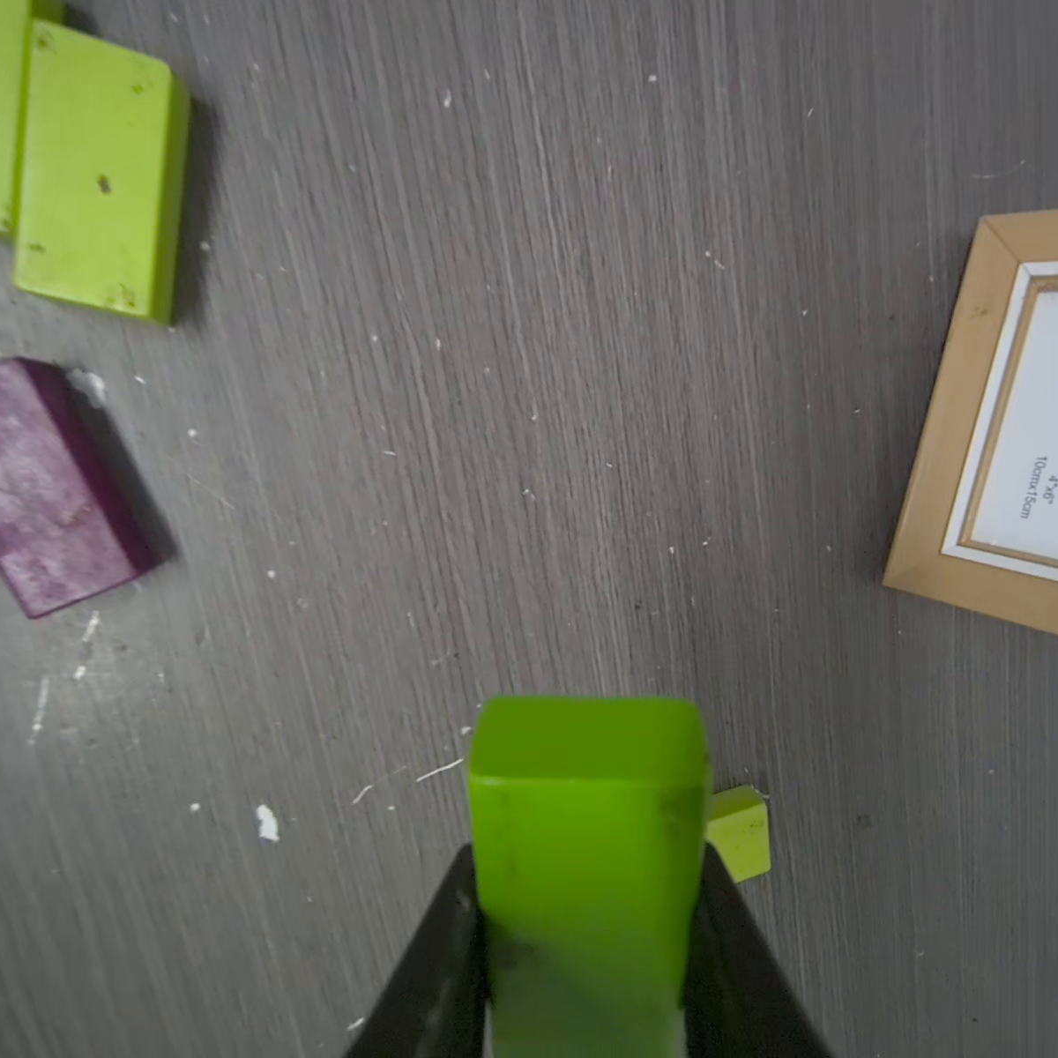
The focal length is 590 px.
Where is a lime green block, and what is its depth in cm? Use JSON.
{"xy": [592, 777], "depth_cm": 7.1}
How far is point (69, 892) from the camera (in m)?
0.180
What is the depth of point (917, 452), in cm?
23.3
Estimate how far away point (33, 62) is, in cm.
14.3
